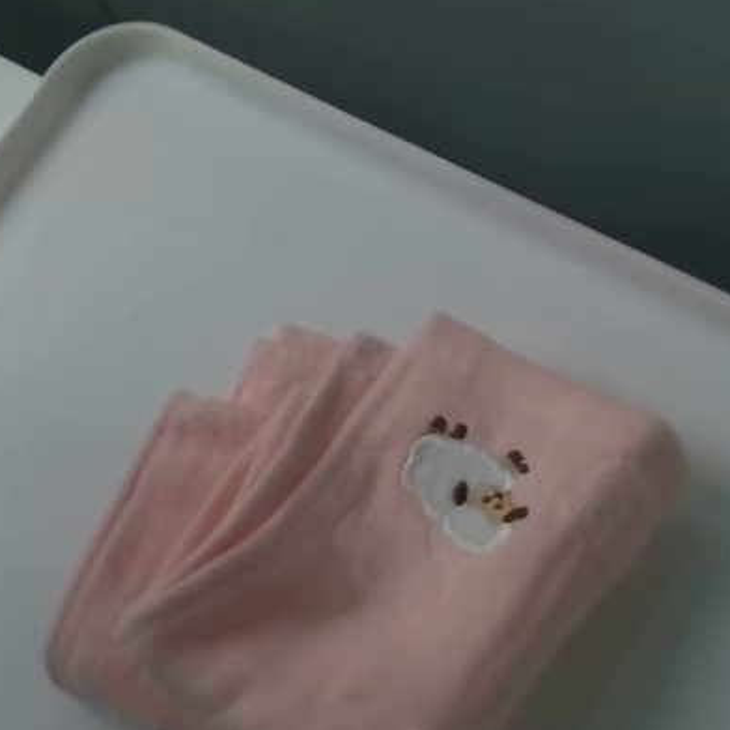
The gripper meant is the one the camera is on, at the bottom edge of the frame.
What distance lies between the tray at (14, 301) and the tips of the gripper? No need to be exact. Tell me briefly.
Answer:
34 centimetres away.
